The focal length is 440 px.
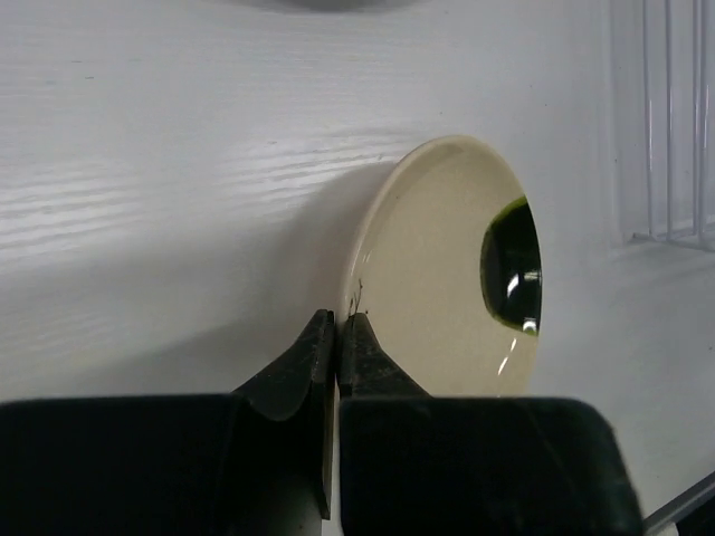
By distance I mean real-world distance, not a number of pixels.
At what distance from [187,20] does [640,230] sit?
0.289 meters

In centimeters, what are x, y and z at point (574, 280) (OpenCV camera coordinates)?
(12.9, 0.4, 26.3)

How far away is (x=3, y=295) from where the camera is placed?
0.467 feet

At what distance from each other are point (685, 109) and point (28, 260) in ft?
1.280

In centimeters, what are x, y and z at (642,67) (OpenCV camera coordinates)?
(18.4, -13.5, 28.1)

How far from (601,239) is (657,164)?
0.075m

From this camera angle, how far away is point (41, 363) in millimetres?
147

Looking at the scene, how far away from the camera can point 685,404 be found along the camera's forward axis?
1.057 ft

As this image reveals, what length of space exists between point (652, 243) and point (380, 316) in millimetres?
226

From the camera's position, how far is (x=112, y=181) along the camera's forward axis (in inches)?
6.09

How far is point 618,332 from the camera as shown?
0.284 metres

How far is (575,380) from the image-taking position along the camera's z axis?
267 millimetres

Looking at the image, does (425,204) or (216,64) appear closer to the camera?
(216,64)

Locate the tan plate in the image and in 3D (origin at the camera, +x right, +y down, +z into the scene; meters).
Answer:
(447, 279), at (0.041, 0.003, 0.205)

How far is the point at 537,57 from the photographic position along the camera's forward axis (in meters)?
0.241

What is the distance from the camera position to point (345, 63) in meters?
0.191

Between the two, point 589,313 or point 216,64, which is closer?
point 216,64

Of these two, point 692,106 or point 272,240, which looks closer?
point 272,240
